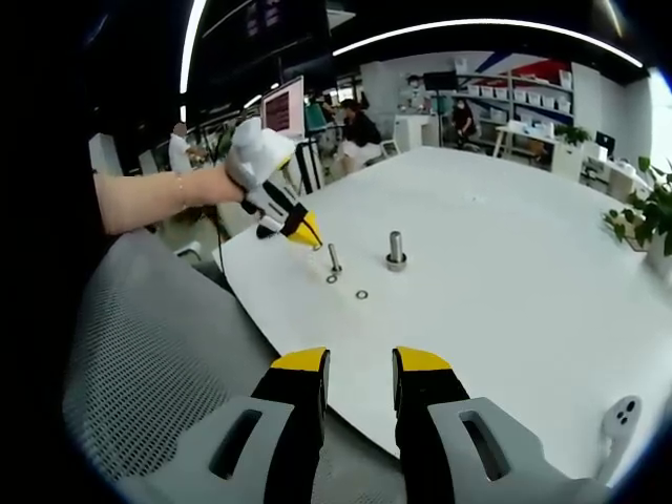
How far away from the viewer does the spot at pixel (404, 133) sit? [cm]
Close to 339.9 centimetres.
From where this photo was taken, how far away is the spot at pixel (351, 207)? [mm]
611 millimetres or so.
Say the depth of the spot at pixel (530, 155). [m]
It's roughly 3.187 metres from the lens.
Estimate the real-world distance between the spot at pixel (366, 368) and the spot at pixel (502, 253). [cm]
Estimated: 33.2 centimetres.
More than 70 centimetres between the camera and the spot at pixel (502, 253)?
no
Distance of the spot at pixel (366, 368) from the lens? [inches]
9.8 inches or so.
